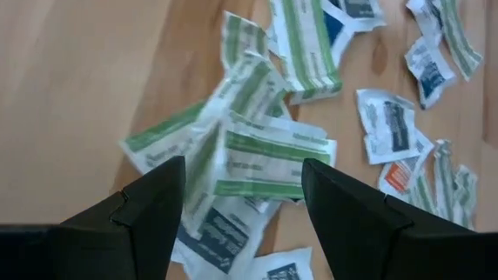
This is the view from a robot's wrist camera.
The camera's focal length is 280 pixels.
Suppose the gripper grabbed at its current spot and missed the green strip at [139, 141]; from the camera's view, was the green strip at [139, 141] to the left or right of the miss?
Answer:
left
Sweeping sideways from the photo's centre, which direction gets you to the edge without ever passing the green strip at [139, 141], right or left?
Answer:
right
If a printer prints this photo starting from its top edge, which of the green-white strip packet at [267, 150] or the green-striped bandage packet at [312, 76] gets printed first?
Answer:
the green-striped bandage packet
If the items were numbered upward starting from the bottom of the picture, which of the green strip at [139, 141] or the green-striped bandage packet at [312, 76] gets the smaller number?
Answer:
the green strip
